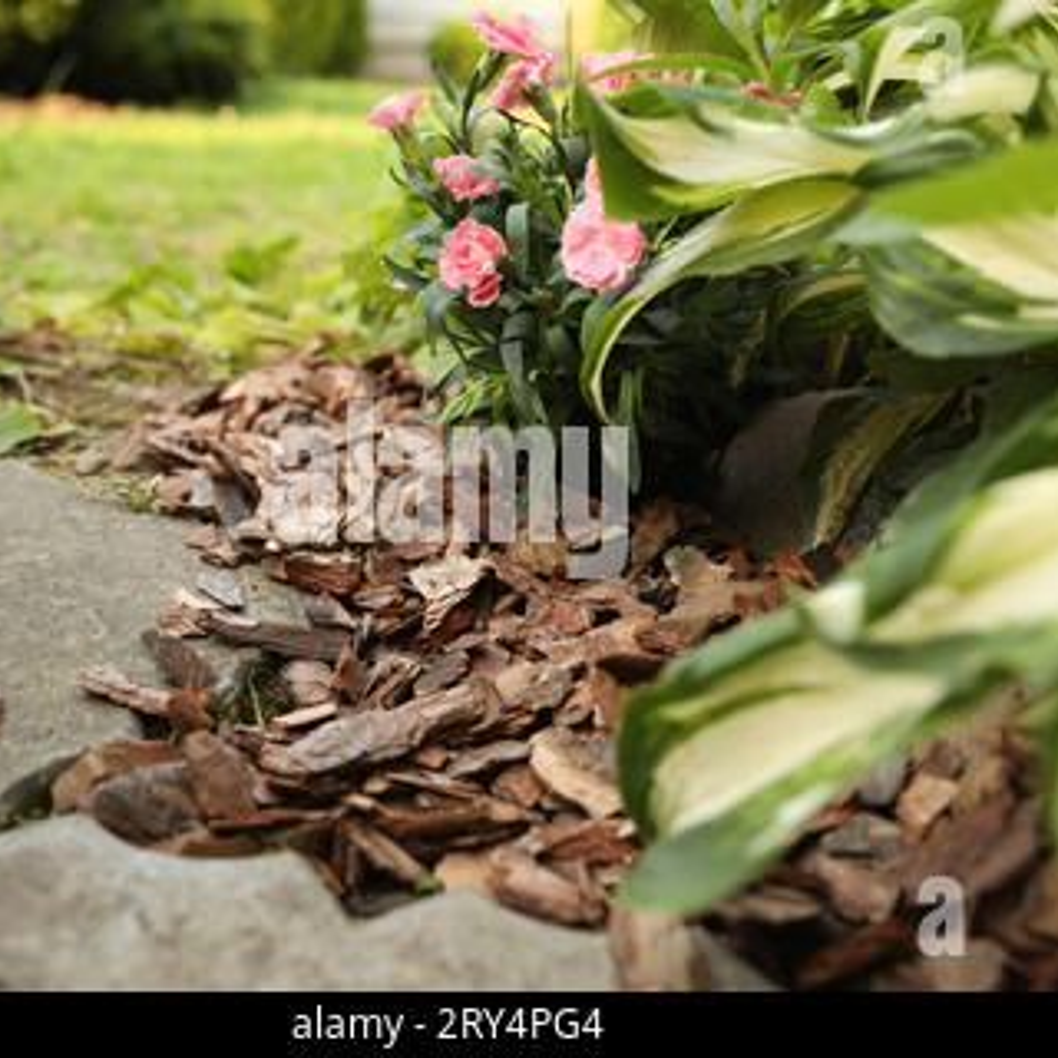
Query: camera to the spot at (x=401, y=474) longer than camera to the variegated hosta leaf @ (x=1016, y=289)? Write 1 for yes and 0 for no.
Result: 1
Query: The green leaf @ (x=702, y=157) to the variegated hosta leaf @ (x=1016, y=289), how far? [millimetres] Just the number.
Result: 153
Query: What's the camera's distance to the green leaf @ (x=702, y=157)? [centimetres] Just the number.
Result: 98.4
